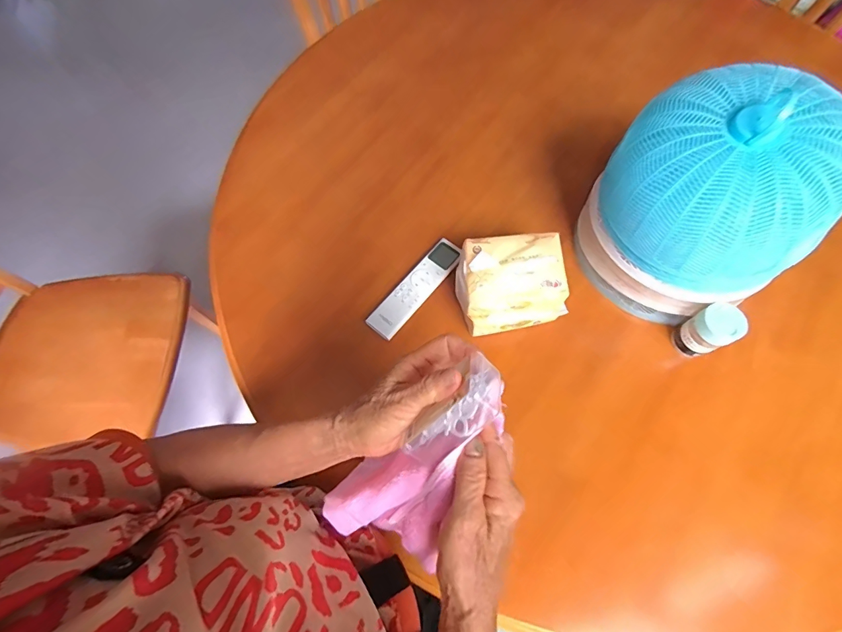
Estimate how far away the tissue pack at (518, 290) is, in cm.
54.7
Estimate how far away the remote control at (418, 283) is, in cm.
59.5
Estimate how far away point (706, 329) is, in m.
0.502
